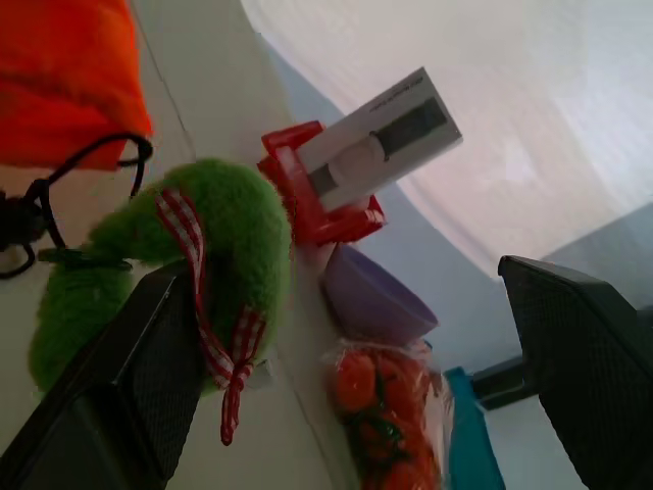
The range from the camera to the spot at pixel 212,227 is 9 cm.
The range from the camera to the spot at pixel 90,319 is 9 cm.
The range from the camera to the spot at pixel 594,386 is 7 cm.
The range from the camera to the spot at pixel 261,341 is 9 cm.
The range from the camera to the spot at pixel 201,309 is 8 cm.
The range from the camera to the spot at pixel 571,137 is 78 cm.
